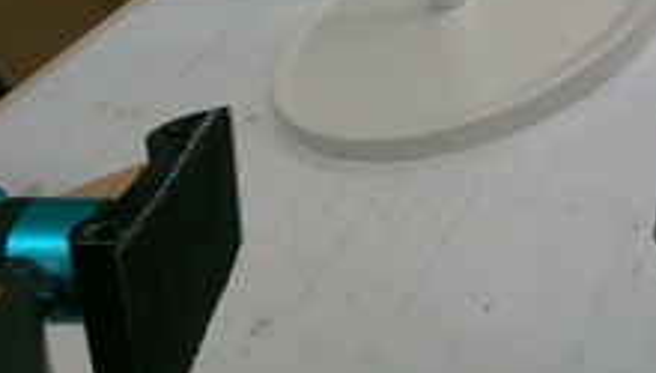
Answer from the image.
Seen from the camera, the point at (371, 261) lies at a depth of 0.234 meters.
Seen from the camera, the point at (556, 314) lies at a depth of 0.184 meters.
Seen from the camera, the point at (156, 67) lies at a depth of 0.477 meters.
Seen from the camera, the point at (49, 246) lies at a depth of 0.079 meters.
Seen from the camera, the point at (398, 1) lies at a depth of 0.350 meters.
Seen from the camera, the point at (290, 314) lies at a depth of 0.234 meters.
